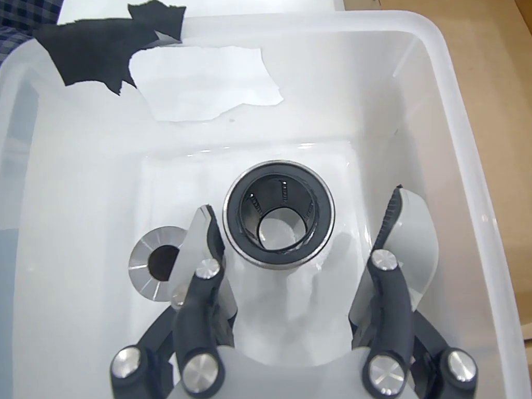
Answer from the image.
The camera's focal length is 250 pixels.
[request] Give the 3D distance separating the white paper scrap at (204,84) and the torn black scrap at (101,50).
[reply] 4.5 cm
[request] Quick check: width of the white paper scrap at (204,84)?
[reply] 7.2 cm
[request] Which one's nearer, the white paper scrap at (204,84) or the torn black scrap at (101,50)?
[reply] The torn black scrap
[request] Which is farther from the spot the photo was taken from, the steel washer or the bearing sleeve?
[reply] The bearing sleeve
